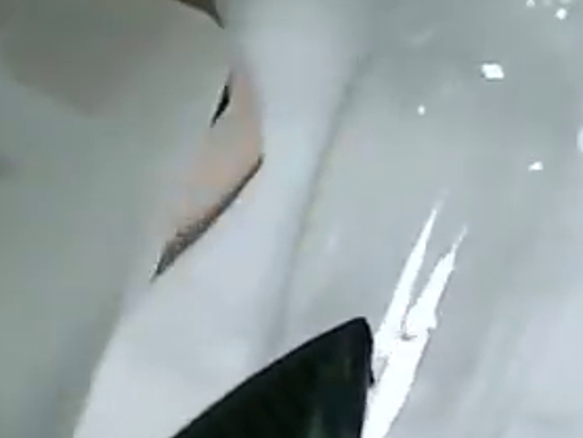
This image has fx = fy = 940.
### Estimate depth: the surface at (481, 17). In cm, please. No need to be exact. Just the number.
16

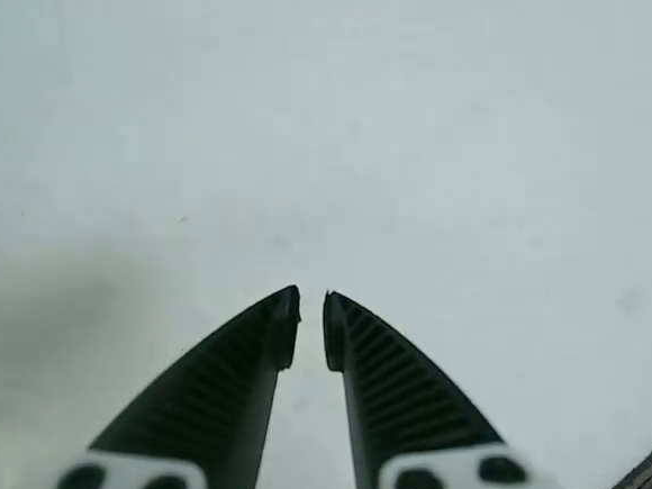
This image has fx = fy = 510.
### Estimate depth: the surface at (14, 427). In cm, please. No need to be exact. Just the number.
22

